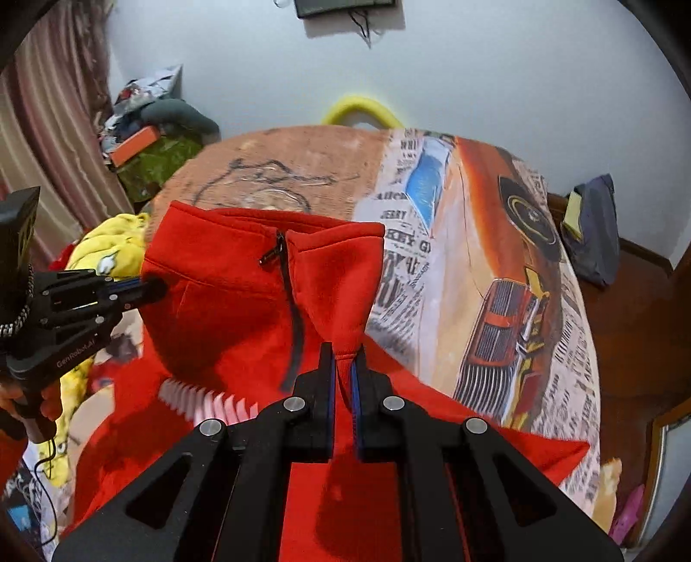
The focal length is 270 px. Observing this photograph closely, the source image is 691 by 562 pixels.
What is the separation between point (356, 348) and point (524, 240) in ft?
1.123

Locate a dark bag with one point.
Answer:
(591,233)

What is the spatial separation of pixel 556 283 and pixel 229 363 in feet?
1.320

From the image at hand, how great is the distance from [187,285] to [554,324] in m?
0.386

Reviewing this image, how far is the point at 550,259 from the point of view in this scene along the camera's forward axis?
0.298m

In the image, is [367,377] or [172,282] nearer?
[367,377]

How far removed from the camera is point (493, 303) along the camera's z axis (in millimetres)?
274

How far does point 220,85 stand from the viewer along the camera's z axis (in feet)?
3.372

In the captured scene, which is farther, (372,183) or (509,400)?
(372,183)

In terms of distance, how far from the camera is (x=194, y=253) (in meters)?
0.174

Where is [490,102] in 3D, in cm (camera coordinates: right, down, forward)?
(61.3, -73.2, 74.9)

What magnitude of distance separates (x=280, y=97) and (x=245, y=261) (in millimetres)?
1257

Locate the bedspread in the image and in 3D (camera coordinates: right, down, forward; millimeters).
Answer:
[496, 302], at (187, 20, 273)

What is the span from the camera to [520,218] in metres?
0.330

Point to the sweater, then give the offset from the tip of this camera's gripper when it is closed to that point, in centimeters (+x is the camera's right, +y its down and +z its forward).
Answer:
(241, 311), offset (-7.3, -1.7, 6.2)

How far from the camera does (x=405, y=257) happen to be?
28.8cm

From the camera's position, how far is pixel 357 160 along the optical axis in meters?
0.426

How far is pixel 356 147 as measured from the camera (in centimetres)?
44.6

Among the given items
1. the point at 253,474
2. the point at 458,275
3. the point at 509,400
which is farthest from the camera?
the point at 458,275

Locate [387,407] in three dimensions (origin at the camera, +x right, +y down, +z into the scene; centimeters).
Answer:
(1.5, 3.6, 7.3)
